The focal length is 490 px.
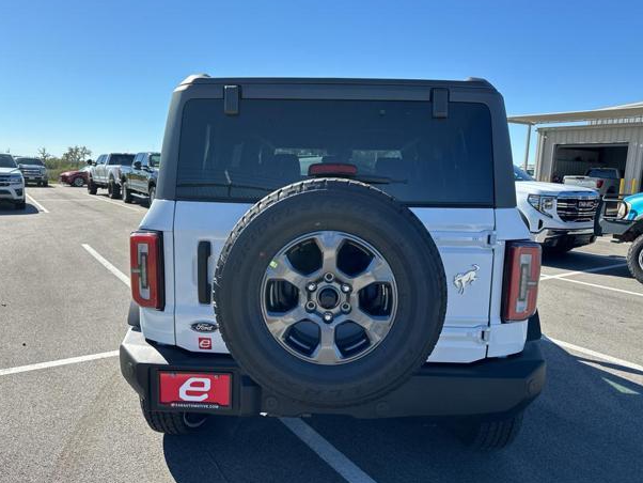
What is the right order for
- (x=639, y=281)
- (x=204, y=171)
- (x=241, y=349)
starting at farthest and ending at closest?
(x=639, y=281) > (x=204, y=171) > (x=241, y=349)

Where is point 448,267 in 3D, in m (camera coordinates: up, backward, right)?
(-0.12, -2.34, 0.60)

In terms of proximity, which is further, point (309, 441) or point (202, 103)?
point (309, 441)

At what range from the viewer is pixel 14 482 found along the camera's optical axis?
2.55 metres

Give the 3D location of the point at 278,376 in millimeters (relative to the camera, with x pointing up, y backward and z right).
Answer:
(-570, -2081, -183)

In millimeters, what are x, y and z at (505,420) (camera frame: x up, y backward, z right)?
(-925, -2553, 952)

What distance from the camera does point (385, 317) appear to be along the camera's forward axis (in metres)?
2.11

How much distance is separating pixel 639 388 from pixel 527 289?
2.36 metres

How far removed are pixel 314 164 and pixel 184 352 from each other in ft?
3.76

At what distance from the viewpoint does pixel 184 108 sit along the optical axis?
2.51 metres

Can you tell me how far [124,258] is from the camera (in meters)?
8.83

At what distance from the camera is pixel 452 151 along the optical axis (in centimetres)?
252

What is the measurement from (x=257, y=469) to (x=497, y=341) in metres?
1.46

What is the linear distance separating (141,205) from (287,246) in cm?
1945

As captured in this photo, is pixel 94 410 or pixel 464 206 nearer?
pixel 464 206

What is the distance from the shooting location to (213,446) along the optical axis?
293cm

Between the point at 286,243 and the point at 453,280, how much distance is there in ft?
2.75

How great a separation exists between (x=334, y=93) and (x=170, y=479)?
2186mm

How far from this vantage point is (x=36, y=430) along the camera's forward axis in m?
3.06

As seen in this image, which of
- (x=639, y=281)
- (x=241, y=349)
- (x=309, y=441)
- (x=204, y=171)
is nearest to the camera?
(x=241, y=349)

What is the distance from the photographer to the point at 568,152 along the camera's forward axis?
27206 mm

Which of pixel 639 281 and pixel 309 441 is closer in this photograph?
pixel 309 441

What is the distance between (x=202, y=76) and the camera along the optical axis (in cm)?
255
